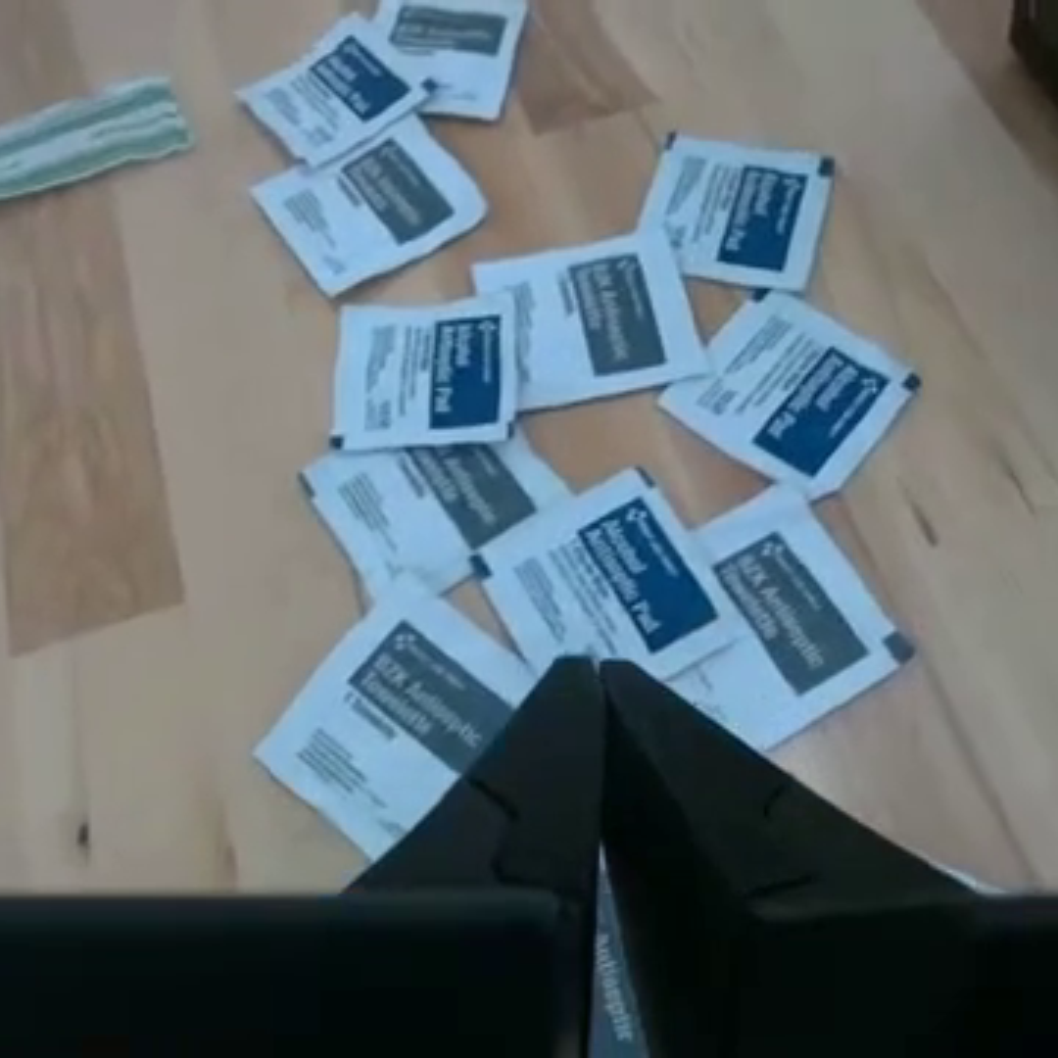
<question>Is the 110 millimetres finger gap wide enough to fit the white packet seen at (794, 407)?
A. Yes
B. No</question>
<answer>A</answer>
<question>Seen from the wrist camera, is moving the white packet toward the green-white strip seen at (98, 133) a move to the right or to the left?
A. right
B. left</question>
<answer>B</answer>
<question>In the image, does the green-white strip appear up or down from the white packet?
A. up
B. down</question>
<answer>A</answer>
